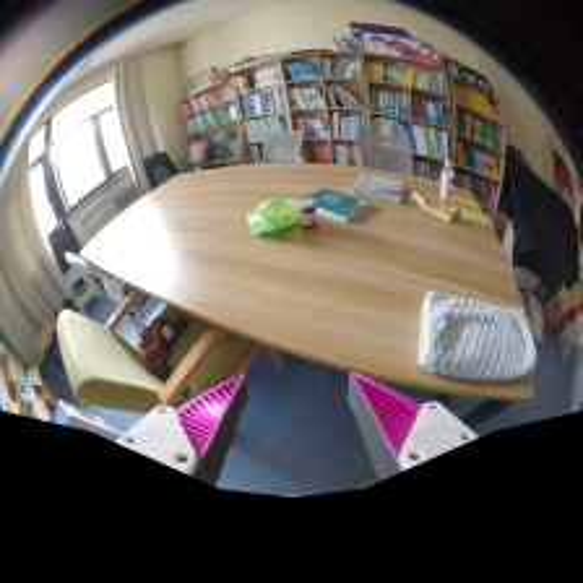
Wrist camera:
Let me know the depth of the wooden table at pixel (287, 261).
63.2 cm
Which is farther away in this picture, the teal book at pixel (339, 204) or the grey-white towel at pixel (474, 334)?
the teal book
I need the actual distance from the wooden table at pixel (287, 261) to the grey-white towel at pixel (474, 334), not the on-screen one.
51.5 cm
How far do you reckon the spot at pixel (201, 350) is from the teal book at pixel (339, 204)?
69.2 cm
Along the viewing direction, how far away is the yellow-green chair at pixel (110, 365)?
43.8 cm
